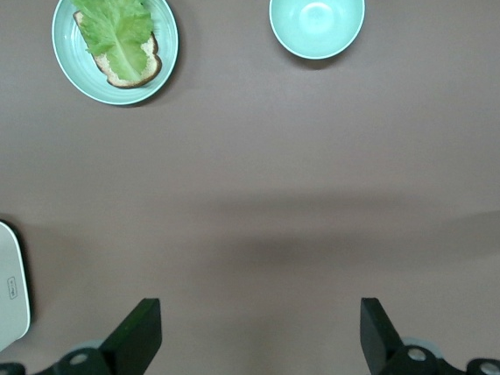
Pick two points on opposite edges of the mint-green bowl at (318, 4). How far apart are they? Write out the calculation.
Real size ≈ 13.8 cm
Edge pixels: (269, 11), (364, 11)
Size in pixels = 364 − 269 = 95 px
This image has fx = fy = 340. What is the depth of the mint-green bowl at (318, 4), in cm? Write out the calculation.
Distance = focal length × real size / size in pixels = 340 × 13.8 / 95 = 49.4 cm
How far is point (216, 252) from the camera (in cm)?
60.0
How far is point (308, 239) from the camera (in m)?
0.59
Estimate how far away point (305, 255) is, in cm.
59.4
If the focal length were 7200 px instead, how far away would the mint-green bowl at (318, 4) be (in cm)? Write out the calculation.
Distance = focal length × real size / size in pixels = 7200 × 13.8 / 95 = 1045.9 cm
